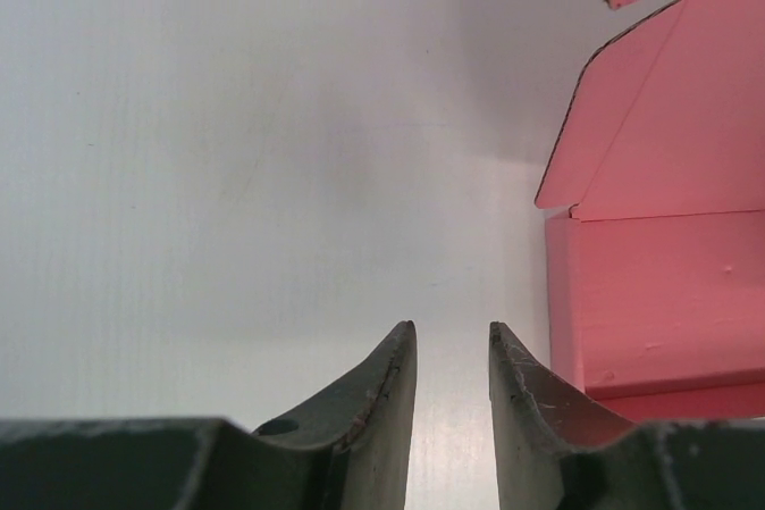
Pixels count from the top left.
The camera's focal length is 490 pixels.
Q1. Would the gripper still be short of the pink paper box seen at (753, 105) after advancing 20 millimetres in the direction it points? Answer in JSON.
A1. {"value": true}

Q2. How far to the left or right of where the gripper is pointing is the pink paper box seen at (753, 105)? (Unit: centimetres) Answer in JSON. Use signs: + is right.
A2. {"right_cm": 8}

